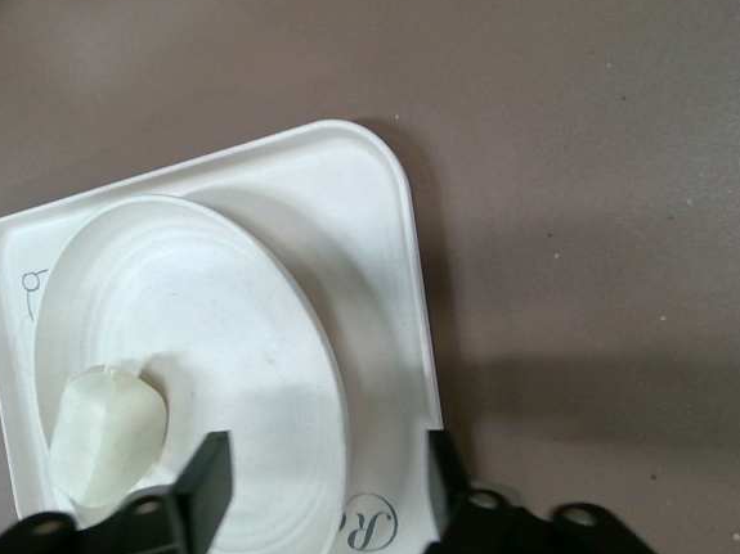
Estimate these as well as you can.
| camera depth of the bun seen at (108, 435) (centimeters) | 23.0 |
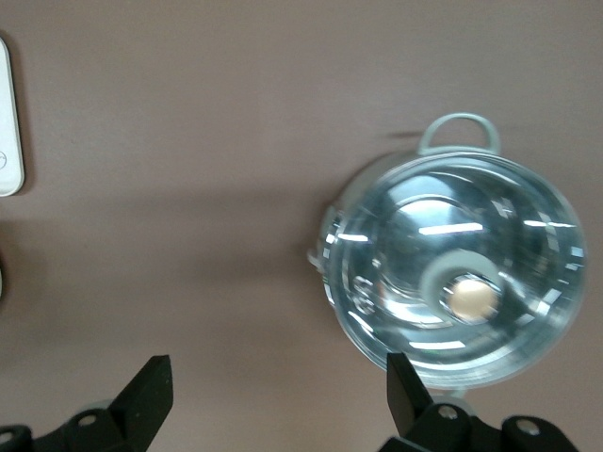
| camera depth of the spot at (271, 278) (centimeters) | 51.3 |
